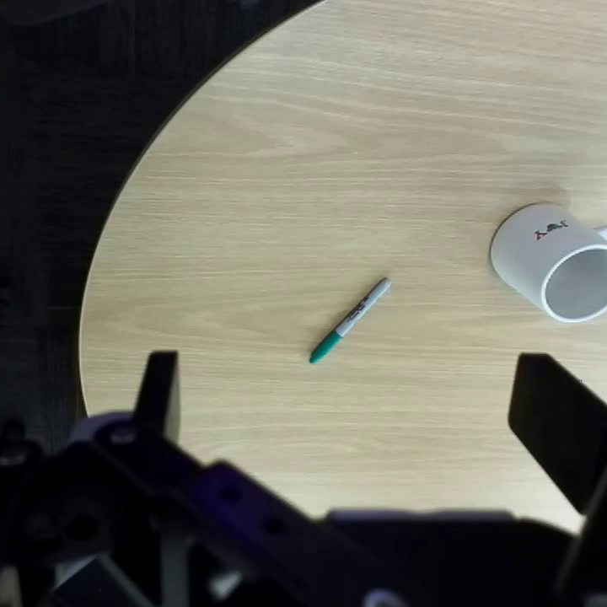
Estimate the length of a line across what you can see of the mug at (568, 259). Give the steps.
Actual size ≈ 10.3 cm
Endpoints: (555, 319), (577, 220)
Apparent size = √((577 - 555)² + (319 - 220)²) = 101 px
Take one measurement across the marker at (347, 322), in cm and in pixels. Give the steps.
Actual size ≈ 13.0 cm
Endpoints: (310, 361), (388, 280)
Apparent size = √((388 - 310)² + (361 - 280)²) = 112 px
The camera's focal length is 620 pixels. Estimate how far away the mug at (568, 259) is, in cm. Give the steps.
Depth = focal length · actual size / apparent size = 620 · 10.3 / 101 = 63.2 cm
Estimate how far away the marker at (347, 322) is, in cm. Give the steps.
Depth = focal length · actual size / apparent size = 620 · 13.0 / 112 = 72.0 cm
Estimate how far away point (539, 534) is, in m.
0.093
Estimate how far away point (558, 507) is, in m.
0.925
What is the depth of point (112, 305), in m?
0.688
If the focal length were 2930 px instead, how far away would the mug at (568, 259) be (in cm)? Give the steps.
Depth = focal length · actual size / apparent size = 2930 · 10.3 / 101 = 298.8 cm
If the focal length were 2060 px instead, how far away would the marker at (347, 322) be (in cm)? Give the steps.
Depth = focal length · actual size / apparent size = 2060 · 13.0 / 112 = 239.1 cm
